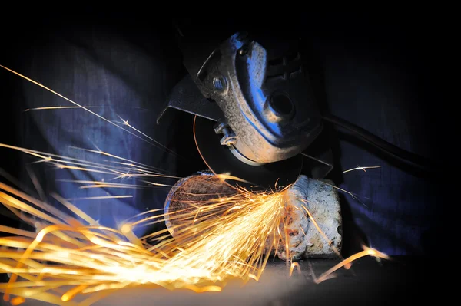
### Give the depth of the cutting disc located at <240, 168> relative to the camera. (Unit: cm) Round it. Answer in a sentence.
It's roughly 60 centimetres from the lens.

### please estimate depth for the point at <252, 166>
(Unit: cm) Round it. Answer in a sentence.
I'd say 60 centimetres.

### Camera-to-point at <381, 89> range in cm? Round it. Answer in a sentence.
It's 67 centimetres away.

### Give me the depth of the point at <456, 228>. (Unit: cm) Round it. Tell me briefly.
Roughly 67 centimetres from the viewpoint.

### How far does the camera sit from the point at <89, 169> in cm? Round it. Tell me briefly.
Roughly 67 centimetres from the viewpoint.

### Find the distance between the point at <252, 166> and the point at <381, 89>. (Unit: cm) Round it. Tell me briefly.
~19 centimetres

